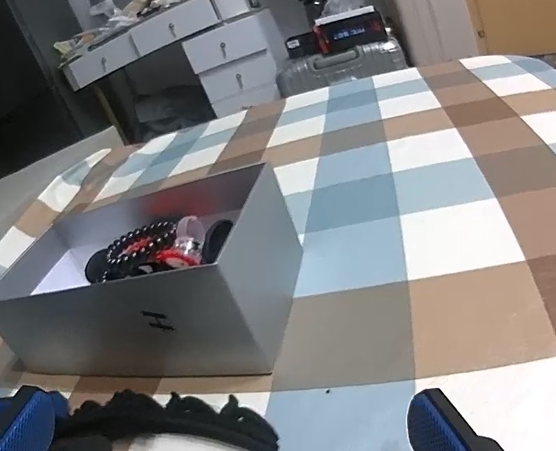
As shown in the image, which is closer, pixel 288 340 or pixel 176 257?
pixel 288 340

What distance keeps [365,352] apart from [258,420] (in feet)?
0.187

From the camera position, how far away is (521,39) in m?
1.793

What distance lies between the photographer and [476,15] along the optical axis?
1.791m

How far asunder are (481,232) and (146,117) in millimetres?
2031

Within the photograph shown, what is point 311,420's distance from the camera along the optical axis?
0.159 metres

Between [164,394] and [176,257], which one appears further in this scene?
[176,257]

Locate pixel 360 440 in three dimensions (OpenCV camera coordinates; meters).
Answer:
(0.033, 0.080, 0.144)

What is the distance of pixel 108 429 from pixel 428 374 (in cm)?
14.5

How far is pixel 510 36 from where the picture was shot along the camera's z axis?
1.802 meters

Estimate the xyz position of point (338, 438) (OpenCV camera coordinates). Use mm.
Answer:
(25, 81, 147)

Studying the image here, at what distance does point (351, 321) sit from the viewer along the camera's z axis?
20.0cm

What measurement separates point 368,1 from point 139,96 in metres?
1.297

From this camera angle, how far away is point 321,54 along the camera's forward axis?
1.440 m

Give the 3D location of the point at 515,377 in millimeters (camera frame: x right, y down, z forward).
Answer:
(95, 56, 141)

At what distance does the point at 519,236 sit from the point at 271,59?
1625 millimetres

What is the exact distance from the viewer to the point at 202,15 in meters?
1.581

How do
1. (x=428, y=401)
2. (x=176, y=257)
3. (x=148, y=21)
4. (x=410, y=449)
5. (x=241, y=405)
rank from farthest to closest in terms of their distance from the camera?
1. (x=148, y=21)
2. (x=176, y=257)
3. (x=241, y=405)
4. (x=410, y=449)
5. (x=428, y=401)

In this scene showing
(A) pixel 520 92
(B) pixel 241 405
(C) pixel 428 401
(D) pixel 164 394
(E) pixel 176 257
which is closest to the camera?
(C) pixel 428 401

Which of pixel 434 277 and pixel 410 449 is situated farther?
pixel 434 277

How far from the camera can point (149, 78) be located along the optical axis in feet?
7.171

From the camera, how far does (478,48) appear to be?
4.813 feet

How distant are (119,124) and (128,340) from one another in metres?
2.085
